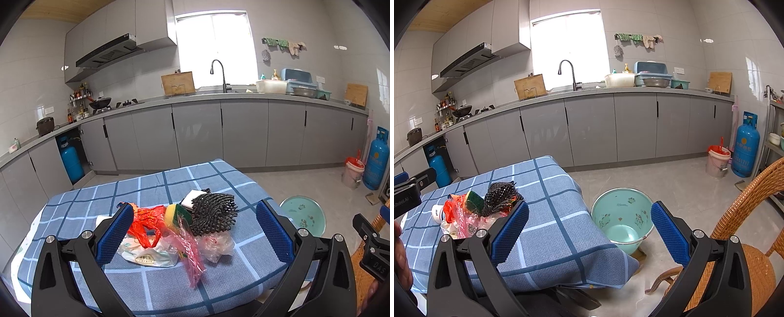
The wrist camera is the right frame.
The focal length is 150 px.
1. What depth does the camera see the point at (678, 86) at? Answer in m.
Approximately 1.281 m.
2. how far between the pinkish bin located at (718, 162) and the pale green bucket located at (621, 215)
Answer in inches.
Best guess: 44.9 in.
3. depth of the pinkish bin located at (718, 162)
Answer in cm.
The depth is 100.3 cm.
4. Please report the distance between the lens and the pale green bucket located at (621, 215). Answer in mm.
I'd say 600 mm.
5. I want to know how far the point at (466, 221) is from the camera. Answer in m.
About 0.232 m.
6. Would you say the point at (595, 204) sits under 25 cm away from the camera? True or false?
false
